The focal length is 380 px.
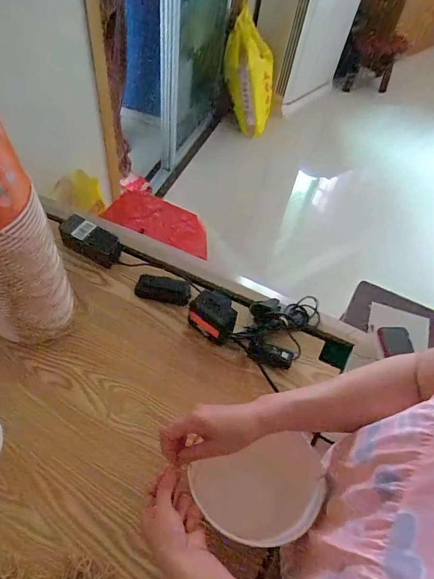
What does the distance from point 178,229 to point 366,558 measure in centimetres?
104.7

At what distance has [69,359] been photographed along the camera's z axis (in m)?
0.649

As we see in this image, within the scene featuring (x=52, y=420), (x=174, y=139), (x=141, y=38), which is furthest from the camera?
(x=174, y=139)

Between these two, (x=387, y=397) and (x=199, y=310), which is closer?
(x=387, y=397)

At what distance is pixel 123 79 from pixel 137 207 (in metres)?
1.091

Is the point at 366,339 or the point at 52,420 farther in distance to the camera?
the point at 366,339

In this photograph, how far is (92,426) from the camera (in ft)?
1.913

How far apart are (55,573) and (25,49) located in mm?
1229

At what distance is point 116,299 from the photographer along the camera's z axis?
746 millimetres

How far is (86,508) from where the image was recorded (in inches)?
19.74

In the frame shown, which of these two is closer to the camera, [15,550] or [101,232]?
[15,550]

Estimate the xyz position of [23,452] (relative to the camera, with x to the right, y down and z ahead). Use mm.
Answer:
(-318, 267, 538)

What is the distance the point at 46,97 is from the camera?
1.218 meters

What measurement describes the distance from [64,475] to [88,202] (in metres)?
1.022

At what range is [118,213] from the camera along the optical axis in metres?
1.139

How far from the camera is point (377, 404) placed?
439 mm

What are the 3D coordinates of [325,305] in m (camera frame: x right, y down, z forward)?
(0.561, 0.121, 2.246)

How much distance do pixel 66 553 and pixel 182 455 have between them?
24.7cm

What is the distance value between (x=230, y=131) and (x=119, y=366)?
1851 mm

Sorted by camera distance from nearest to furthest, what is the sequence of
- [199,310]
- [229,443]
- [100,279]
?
[229,443]
[199,310]
[100,279]

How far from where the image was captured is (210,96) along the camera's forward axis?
2120 millimetres

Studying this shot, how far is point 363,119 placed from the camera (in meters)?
2.277

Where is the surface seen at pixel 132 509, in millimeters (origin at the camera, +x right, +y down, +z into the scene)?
(-128, 337, 515)
